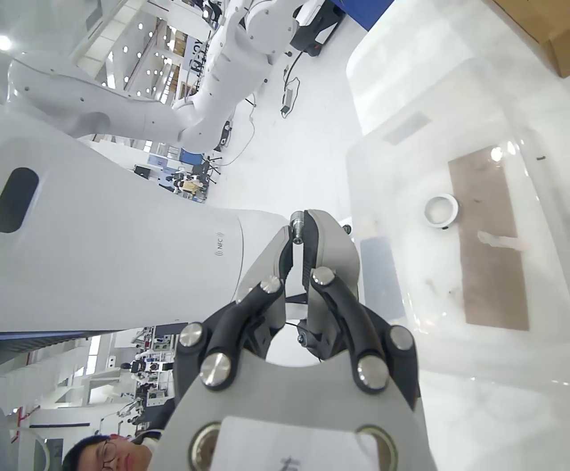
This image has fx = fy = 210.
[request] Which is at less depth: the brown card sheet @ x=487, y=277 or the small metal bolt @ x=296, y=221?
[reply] The small metal bolt.
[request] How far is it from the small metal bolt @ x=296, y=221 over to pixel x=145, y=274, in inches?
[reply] 9.9 in.
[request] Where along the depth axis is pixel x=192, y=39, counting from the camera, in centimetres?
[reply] 426.9 cm.
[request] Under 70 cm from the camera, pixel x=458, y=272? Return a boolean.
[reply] True
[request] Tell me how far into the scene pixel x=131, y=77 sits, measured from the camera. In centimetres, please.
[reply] 430.2 cm.
